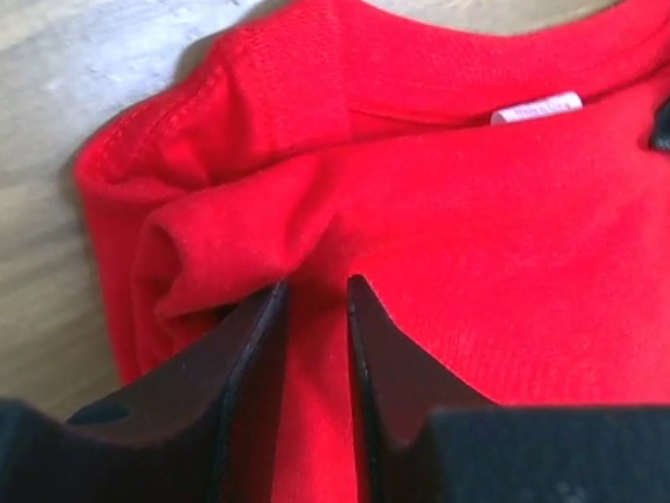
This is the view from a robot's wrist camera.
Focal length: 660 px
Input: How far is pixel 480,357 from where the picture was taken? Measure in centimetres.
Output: about 18.3 cm
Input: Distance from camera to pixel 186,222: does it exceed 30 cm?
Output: no
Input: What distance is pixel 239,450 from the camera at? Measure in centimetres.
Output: about 8.7 cm
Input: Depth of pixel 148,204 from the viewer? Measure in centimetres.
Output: about 13.2 cm
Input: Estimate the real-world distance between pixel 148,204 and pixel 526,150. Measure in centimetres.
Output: about 10.5 cm
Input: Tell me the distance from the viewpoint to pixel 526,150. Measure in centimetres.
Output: about 18.2 cm
